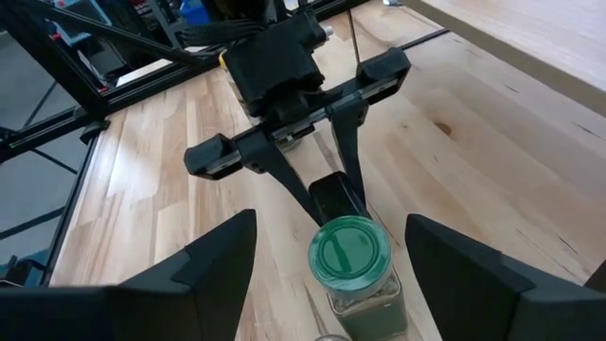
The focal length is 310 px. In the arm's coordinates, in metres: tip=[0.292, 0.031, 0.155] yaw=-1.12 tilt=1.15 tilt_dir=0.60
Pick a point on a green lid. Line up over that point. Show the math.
Green lid: at (350, 249)
Where the gripper would land: (367, 295)
Error right in the image ≈ -0.005 m
Error up in the image ≈ 0.024 m
Image right, in the arm's axes = (cos(yaw), sin(yaw)) = (cos(-1.12), sin(-1.12)) = (0.436, -0.900)
Image up, in the arm's axes = (-sin(yaw), cos(yaw)) = (0.900, 0.436)
Move = error right · image right + error up · image up = -0.005 · (0.436, -0.900) + 0.024 · (0.900, 0.436) = (0.019, 0.015) m
New position = tip + move = (0.292, 0.031) + (0.019, 0.015) = (0.311, 0.046) m
Length of the move = √(0.019² + 0.015²) = 0.024 m
Lined up before moving (within 0.02 m)? 0.024 ≥ 0.02, so no
